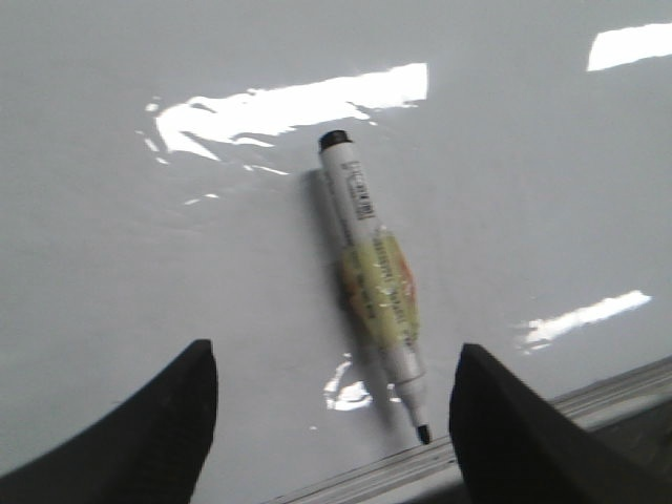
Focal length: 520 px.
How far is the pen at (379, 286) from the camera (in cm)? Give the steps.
True size ≈ 12.4 cm
Edges: (325, 134), (428, 421)
Apparent size = √((428 - 325)² + (421 - 134)²) = 305 px
Depth = focal length × true size / apparent size = 520 × 12.4 / 305 = 21.1 cm
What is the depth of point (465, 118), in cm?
26.1
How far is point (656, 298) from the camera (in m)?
0.270
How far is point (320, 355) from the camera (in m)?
0.218
